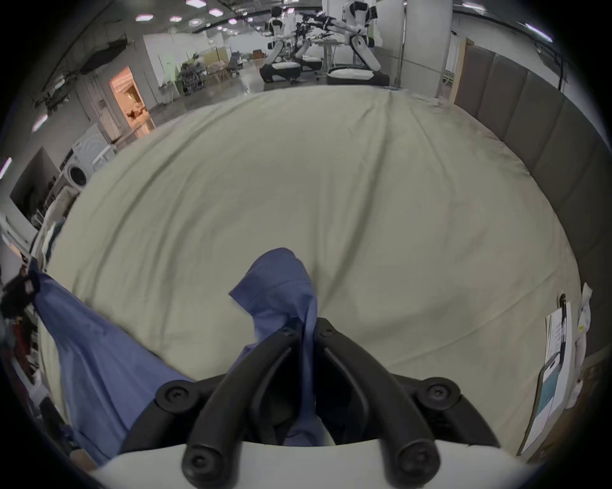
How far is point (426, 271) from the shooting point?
0.139 meters

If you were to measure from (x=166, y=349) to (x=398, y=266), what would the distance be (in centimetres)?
22.5

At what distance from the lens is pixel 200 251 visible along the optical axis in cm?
16.5

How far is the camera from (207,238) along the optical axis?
17.3 centimetres

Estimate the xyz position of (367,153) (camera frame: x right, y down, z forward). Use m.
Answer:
(0.087, -0.127, 0.225)

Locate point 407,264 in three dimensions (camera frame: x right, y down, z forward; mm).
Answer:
(90, 17, 144)

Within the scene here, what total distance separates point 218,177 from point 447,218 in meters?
0.296

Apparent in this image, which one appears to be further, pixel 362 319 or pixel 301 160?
pixel 301 160

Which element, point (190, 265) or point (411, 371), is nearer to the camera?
point (411, 371)

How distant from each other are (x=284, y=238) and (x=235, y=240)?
5.0 cm

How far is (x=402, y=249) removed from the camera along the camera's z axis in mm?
151

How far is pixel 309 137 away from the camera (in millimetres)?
256

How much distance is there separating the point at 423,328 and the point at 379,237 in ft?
0.291

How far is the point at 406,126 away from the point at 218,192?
0.365m

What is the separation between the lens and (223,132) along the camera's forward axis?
0.308m

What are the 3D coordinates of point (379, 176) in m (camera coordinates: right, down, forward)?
(0.090, -0.084, 0.200)

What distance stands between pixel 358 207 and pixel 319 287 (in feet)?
0.296

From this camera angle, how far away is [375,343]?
0.116 meters

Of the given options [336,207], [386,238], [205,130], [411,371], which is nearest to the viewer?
[411,371]

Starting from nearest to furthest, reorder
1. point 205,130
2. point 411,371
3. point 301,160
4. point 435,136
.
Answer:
1. point 411,371
2. point 301,160
3. point 435,136
4. point 205,130

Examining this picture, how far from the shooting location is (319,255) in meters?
0.154

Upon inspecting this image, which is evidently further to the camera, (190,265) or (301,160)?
(301,160)

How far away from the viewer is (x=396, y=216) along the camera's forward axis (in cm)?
16.9
